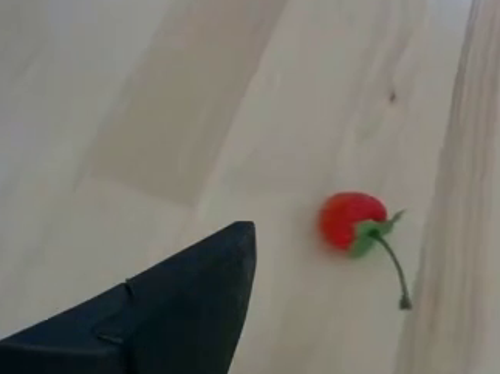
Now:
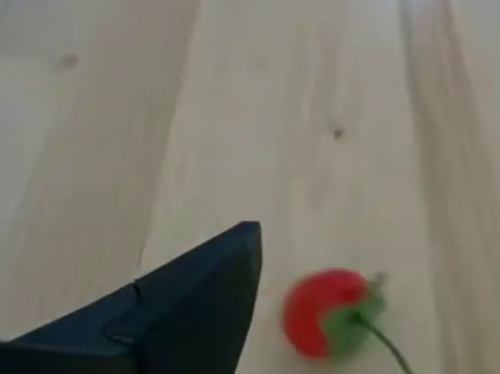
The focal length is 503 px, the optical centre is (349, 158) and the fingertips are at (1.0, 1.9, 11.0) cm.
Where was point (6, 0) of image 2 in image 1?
out of view
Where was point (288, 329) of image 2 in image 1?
[324, 226]
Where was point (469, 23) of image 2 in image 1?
out of view
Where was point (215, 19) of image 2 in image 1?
out of view
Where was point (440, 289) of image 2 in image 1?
[431, 234]
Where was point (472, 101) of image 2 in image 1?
[495, 117]
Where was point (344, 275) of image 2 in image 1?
[374, 202]
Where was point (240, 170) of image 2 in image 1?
[312, 97]
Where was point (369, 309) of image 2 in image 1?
[383, 230]
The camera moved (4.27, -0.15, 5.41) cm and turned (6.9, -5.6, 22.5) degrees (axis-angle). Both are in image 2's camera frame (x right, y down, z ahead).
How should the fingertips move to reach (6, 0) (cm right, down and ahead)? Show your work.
In image 1: out of view, so can't triangulate
Depth ≈ 24.4 cm
Right of the camera ≈ -16.9 cm
Down from the camera ≈ -7.8 cm
Offset = (right, down, depth) − fingertips = (-16.9, -7.8, 24.4) − (1.0, 1.9, 11.0) = (-17.9, -9.7, 13.4) cm
Would closing now pinch that exact spot? no
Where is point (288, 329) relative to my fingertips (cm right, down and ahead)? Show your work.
In image 1: (324, 226)
Lens distortion: small
Without the rotation = (324, 226) rotated by (-6.9, 5.6, -22.5) degrees = (413, 283)
Shift in x = 413 − 288 = 125 px
Pixels from centre = 413 − 349 = 64 px
Depth = (focal length × move right − pixels from centre × move ahead) / shift = (503 × 4.27 − 64 × 5.41) / 125 = (2147.81 − 346.24) / 125 = 1801.57 / 125 = 14.4 cm
Right of the camera = (x − centre x) × depth / focal length = (288 − 349) × 14.4 / 503 = -1.7 cm
Down from the camera = (y − centre y) × depth / focal length = (329 − 158) × 14.4 / 503 = 4.9 cm
Offset = (right, down, depth) − fingertips = (-1.7, 4.9, 14.4) − (1.0, 1.9, 11.0) = (-2.7, 3.0, 3.4) cm
Would closing now pinch that exact spot? no
